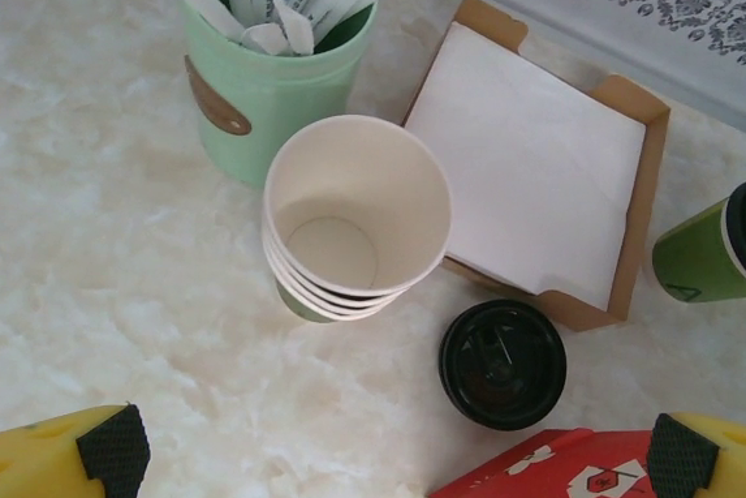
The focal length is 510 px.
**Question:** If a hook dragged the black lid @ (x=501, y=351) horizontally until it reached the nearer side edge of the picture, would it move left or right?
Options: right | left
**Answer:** right

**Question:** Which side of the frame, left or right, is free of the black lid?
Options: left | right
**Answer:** left

